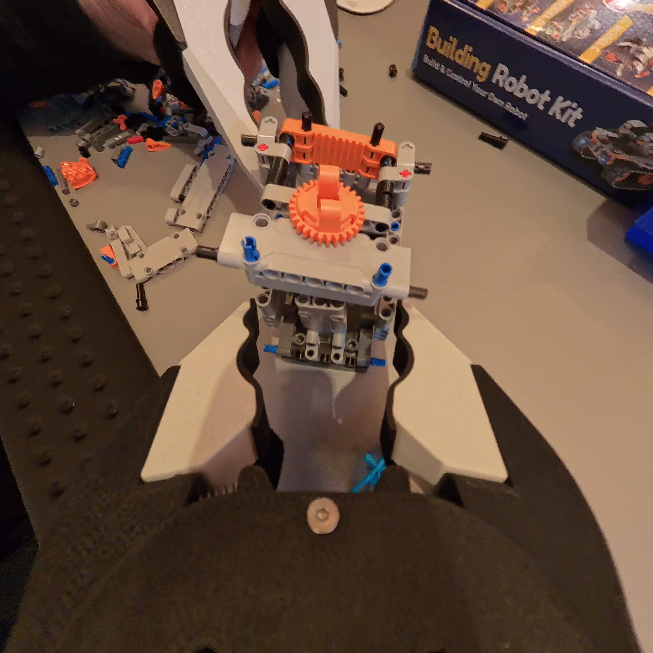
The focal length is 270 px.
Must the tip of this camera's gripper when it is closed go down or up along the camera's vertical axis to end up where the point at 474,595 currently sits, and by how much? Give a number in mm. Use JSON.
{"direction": "down", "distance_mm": 55}

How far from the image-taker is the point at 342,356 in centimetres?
15.0

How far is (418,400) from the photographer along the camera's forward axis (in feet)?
0.253

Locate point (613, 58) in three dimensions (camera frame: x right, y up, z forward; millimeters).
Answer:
(187, 175, 179)

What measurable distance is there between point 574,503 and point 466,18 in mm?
311

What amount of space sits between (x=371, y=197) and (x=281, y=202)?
0.166 ft

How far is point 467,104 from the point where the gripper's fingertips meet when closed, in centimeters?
24.2

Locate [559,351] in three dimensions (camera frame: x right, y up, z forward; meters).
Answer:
(0.160, -0.017, 0.188)

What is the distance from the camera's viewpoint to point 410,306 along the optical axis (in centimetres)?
12.1

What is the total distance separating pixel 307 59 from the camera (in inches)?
5.66

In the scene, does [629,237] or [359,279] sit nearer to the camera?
[359,279]

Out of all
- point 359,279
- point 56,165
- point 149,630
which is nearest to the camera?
point 149,630

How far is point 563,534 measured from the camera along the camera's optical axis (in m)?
0.051

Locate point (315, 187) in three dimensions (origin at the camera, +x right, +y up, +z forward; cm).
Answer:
(-0.4, 5.4, 10.5)

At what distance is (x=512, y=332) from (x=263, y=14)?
0.251 metres

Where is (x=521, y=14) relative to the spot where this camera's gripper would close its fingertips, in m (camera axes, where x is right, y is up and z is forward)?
(0.139, 0.207, 0.043)

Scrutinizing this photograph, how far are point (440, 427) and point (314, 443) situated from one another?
13.2 cm

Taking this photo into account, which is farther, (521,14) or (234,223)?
(521,14)

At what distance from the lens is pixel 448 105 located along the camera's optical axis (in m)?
0.256

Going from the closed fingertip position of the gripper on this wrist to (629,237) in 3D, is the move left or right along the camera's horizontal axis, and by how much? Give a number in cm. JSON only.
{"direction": "right", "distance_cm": 22.3}

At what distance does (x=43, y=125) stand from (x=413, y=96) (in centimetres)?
38.3

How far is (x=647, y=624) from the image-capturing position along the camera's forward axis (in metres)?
0.146

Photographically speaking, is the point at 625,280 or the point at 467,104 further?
the point at 467,104

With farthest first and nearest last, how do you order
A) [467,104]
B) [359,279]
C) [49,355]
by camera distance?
[467,104] > [49,355] > [359,279]

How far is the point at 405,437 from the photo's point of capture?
6.9cm

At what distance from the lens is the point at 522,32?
0.193m

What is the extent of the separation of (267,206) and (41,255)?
9.02 inches
